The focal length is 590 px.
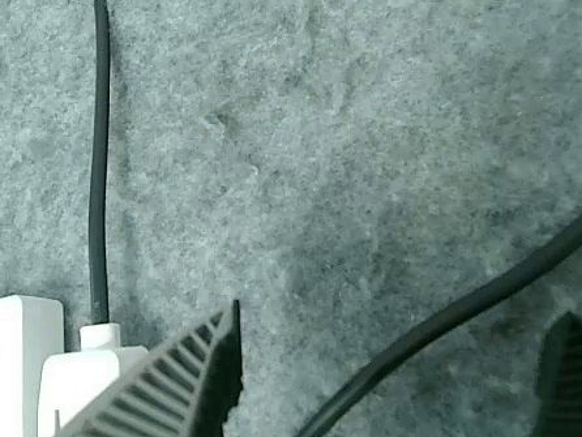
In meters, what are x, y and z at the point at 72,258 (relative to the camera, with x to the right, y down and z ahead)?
(-0.065, 0.012, 0.177)

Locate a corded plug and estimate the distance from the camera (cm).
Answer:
(94, 360), 14.3 cm

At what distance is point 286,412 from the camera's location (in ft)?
0.472

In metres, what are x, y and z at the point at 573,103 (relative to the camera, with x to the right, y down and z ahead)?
(0.063, -0.026, 0.132)

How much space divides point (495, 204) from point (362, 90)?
44mm

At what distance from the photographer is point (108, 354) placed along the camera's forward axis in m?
0.143

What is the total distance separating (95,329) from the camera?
0.152 meters

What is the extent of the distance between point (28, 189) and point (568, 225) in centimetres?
15.5

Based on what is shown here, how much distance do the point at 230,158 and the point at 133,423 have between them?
0.086m

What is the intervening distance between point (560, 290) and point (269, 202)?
0.071 meters

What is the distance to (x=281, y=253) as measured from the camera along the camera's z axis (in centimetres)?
15.1

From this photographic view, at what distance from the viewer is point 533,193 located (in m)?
0.132

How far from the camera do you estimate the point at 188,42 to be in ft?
0.570

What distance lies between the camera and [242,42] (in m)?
0.167

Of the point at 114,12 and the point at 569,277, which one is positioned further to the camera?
the point at 114,12

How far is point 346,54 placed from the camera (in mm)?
154

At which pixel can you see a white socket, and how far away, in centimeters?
(3,380), 15.4 centimeters
